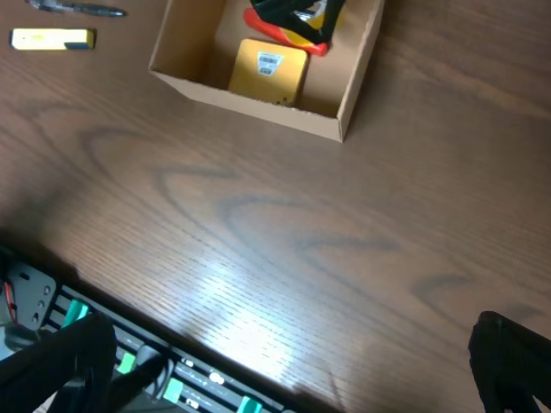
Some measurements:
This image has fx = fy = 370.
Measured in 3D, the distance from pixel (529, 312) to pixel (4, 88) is 69.3cm.
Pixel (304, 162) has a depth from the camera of 42.5cm.
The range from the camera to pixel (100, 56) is 47.7cm.
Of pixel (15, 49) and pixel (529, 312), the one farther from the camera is pixel (15, 49).
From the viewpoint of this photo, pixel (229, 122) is 44.3cm away.
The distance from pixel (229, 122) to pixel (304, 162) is 10.3cm.
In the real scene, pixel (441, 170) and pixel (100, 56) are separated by 43.7cm, point to point.
